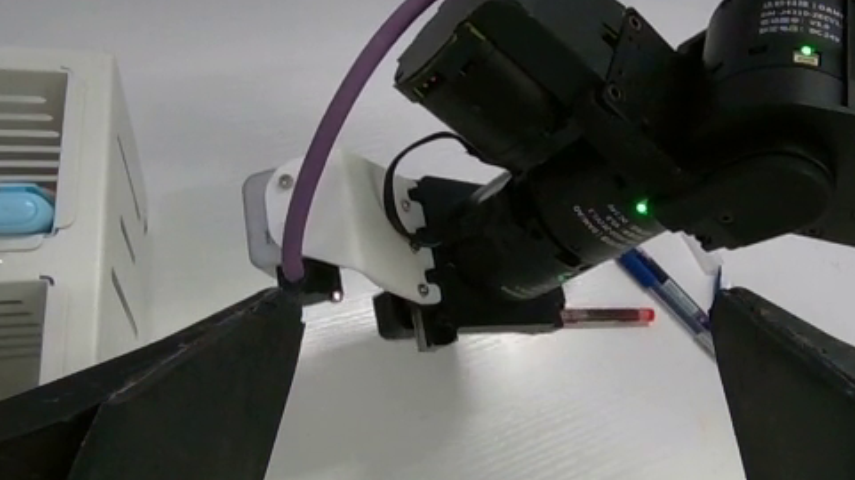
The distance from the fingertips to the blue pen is 35.1 centimetres.
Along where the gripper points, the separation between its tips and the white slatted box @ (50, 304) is 4.8 centimetres.
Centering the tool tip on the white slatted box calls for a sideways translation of 16.1 centimetres to the left.
